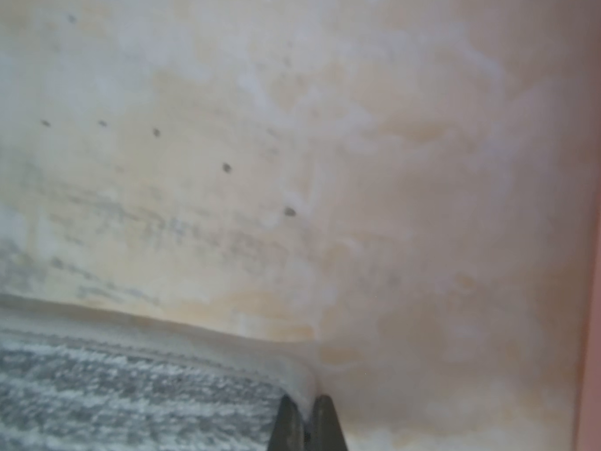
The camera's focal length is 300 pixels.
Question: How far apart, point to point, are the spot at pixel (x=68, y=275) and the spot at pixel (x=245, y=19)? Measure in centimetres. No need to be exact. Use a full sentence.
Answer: The spot at pixel (x=68, y=275) and the spot at pixel (x=245, y=19) are 9 cm apart.

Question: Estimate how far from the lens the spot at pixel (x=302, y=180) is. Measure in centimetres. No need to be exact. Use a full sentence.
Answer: The distance between the lens and the spot at pixel (x=302, y=180) is 9 cm.

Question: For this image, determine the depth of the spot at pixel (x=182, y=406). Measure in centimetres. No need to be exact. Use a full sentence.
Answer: Relative to the camera, the spot at pixel (x=182, y=406) sits at a depth of 10 cm.

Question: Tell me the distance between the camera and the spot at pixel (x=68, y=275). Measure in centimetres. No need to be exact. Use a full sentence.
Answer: The camera's distance to the spot at pixel (x=68, y=275) comes out to 10 cm.

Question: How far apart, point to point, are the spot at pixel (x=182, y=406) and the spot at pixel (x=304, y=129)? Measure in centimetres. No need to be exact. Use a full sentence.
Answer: The distance from the spot at pixel (x=182, y=406) to the spot at pixel (x=304, y=129) is 9 cm.

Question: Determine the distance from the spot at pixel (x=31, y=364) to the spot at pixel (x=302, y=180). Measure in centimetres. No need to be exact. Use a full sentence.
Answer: The spot at pixel (x=31, y=364) and the spot at pixel (x=302, y=180) sit about 10 cm from each other.

